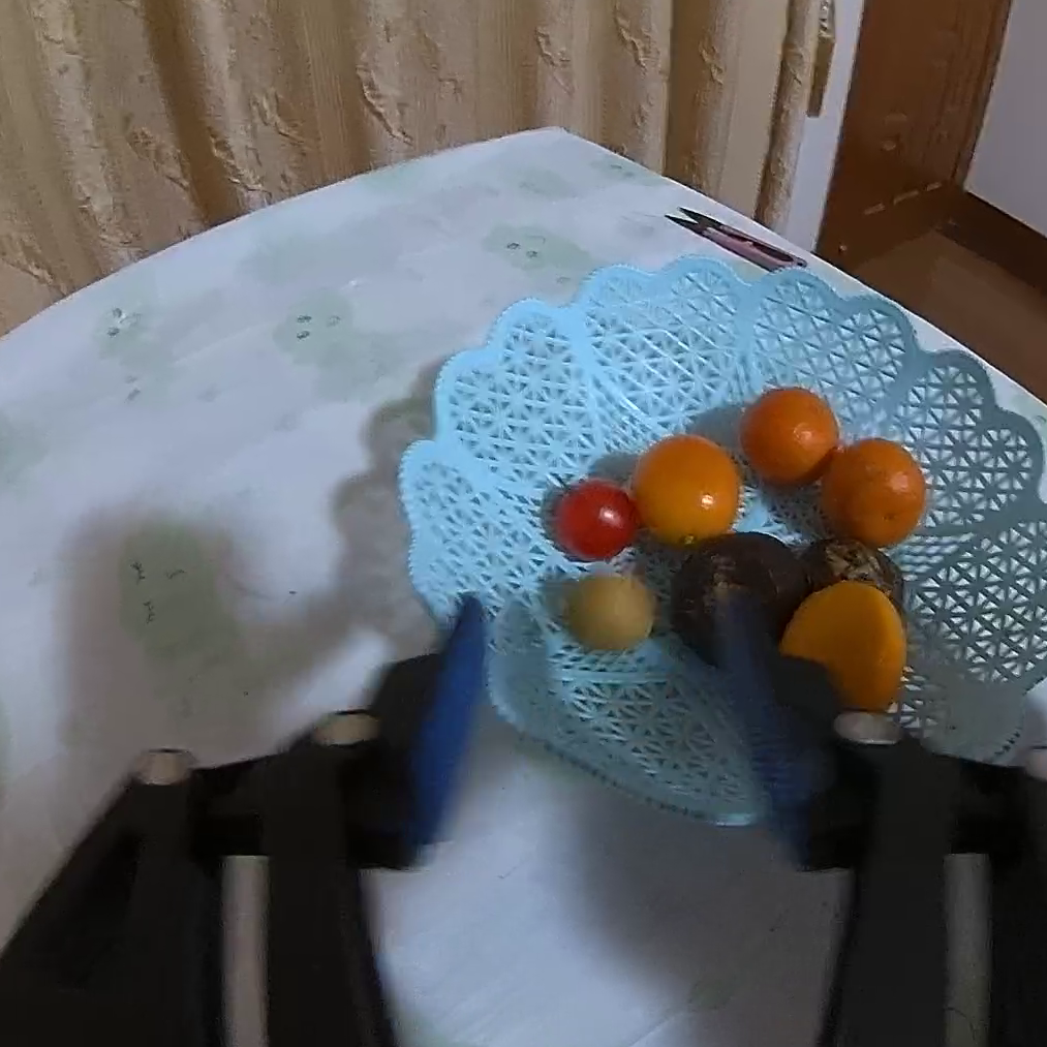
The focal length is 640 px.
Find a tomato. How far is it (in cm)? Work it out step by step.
Position in the image: (597, 520)
Edges: (553, 518), (639, 518)
Apparent size = 639 - 553 = 86 px
Real size ≈ 2.8 cm
Distance = focal length · real size / apparent size = 640 · 2.8 / 86 = 20.8 cm
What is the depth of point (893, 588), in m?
0.189
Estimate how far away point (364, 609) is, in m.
0.204
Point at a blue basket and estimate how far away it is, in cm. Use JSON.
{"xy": [562, 399], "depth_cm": 24.1}
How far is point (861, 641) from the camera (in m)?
0.153
